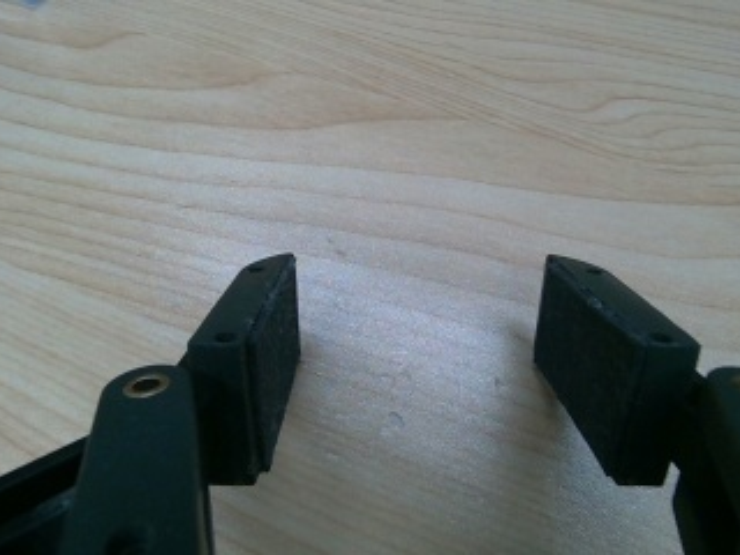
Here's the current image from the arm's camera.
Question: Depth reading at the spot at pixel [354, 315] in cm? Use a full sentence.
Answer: The distance between the lens and the spot at pixel [354, 315] is 11.3cm.

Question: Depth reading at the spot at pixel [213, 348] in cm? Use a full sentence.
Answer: The distance between the lens and the spot at pixel [213, 348] is 6.6cm.

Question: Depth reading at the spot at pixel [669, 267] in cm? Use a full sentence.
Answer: The distance between the lens and the spot at pixel [669, 267] is 11.8cm.

